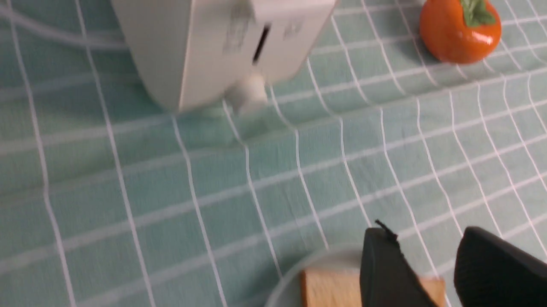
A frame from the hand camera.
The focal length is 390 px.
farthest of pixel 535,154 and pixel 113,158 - pixel 535,154
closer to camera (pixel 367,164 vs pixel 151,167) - pixel 151,167
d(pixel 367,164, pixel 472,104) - 16.5cm
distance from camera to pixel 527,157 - 45.6cm
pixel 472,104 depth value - 44.2cm
